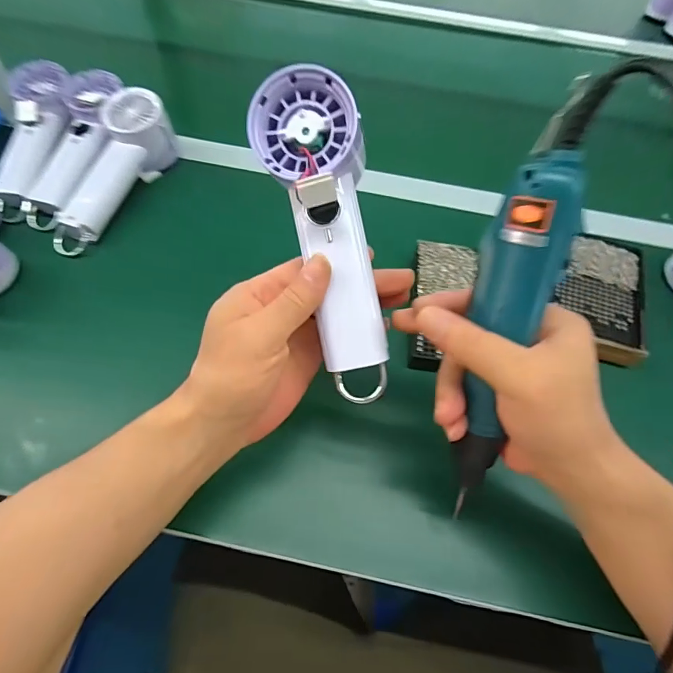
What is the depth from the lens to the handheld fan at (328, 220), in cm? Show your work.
Edge pixels: (276, 70), (385, 388)
True size across the view ~ 19.9 cm
Size in the image = sqrt((385 - 276)**2 + (388 - 70)**2) = 336 px
Focal length ~ 420 px
Depth = focal length * true size / size in the image = 420 * 19.9 / 336 = 24.9 cm
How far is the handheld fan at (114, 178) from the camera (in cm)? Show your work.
Edge pixels: (144, 88), (74, 257)
True size across the view ~ 20.1 cm
Size in the image = sqrt((144 - 74)**2 + (257 - 88)**2) = 183 px
Depth = focal length * true size / size in the image = 420 * 20.1 / 183 = 46.1 cm
